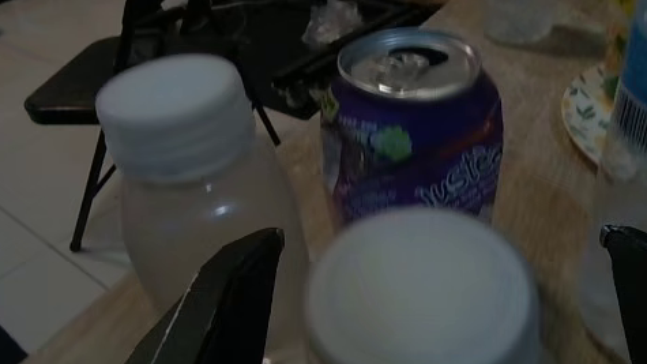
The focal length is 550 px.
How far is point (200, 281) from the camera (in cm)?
8.4
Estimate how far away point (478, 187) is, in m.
0.202
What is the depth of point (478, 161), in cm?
19.5
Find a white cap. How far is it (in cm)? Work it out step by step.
Position in the image: (176, 117)
Opposite edges: (106, 141), (246, 97)
Span in the image = sqrt((246 - 106)**2 + (141 - 97)**2) = 147 px
True span ~ 3.6 cm
Distance = focal length * true span / span in the image = 550 * 3.6 / 147 = 13.5 cm
